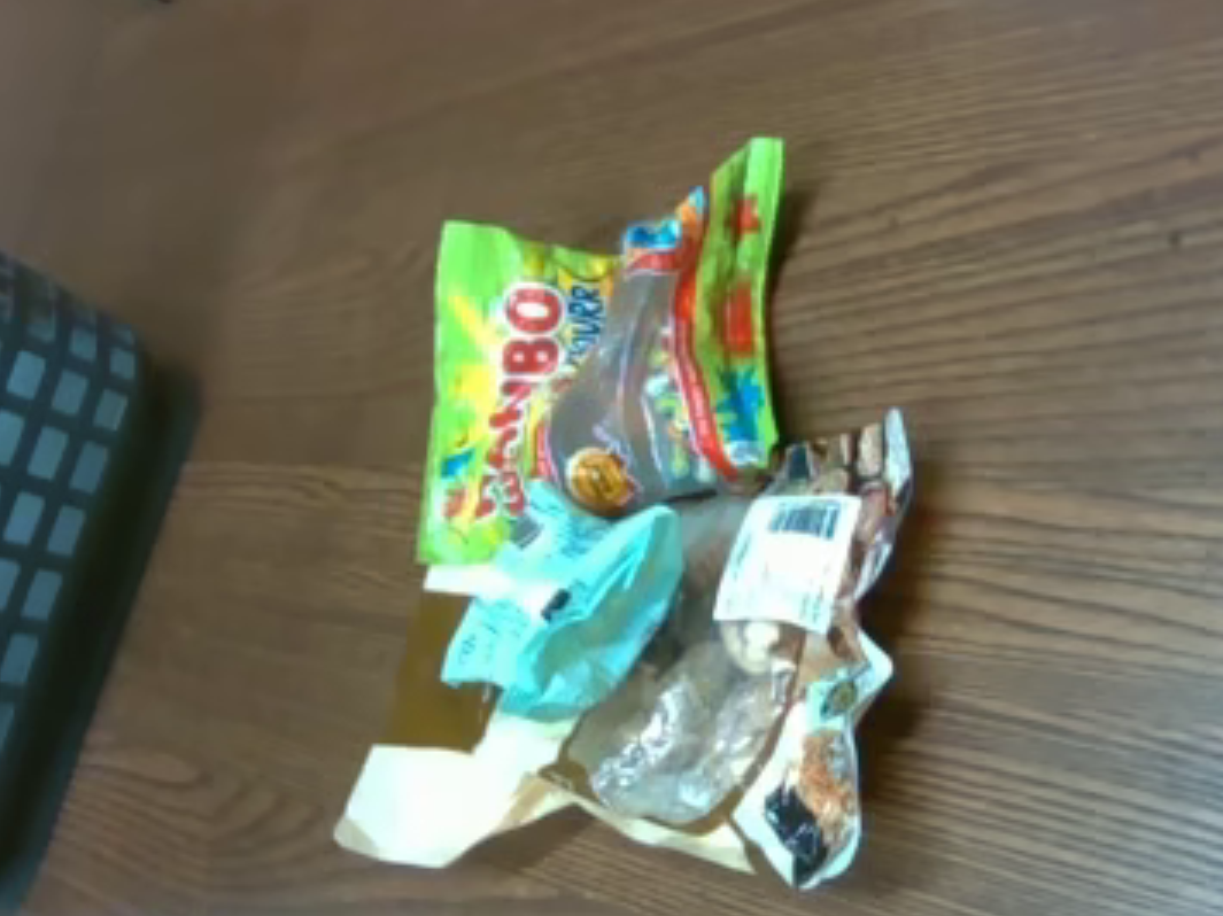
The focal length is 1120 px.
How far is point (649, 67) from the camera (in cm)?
51.7
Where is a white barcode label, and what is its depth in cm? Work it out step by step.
Location: (783, 573)
Edges: (737, 549), (845, 571)
Size in pixels = sqrt((845 - 737)^2 + (571 - 549)^2) = 110 px
Actual size ≈ 3.7 cm
Depth = focal length * actual size / size in pixels = 1120 * 3.7 / 110 = 37.7 cm
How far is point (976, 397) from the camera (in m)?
0.37
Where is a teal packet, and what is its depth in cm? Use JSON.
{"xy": [546, 642], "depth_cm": 31.4}
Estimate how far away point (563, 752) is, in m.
0.38
